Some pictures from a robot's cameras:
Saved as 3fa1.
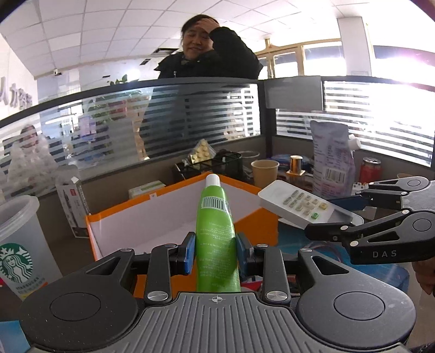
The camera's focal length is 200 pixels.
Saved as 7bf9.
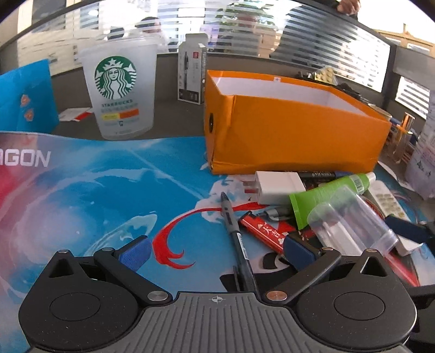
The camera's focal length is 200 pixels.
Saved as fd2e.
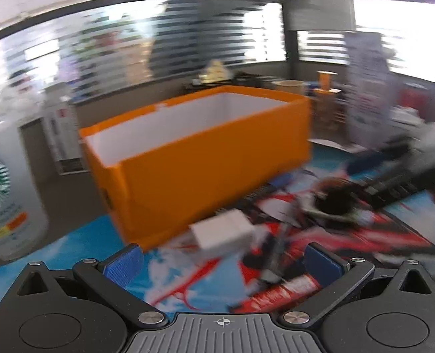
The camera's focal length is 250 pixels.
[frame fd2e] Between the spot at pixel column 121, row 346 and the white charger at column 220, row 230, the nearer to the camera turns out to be the spot at pixel column 121, row 346.
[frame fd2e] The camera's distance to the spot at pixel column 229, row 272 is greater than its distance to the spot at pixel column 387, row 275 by 14.1 cm.
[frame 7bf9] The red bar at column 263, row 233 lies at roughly 18.1 cm from the camera.
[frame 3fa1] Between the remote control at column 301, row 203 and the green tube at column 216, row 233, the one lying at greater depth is the remote control.
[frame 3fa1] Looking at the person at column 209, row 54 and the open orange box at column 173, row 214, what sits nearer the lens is the open orange box.
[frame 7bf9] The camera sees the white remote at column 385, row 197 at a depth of 21.8 cm.
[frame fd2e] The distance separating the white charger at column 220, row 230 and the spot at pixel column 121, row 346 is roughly 19.0 cm.
